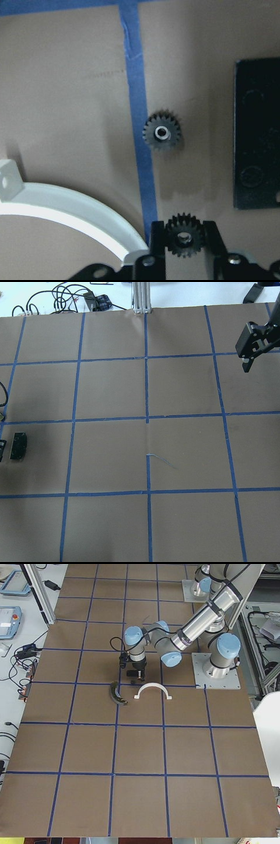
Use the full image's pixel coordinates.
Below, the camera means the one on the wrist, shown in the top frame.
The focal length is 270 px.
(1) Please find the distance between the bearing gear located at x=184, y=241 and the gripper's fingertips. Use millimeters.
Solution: The bearing gear located at x=184, y=241 lies roughly 16 mm from the fingertips.
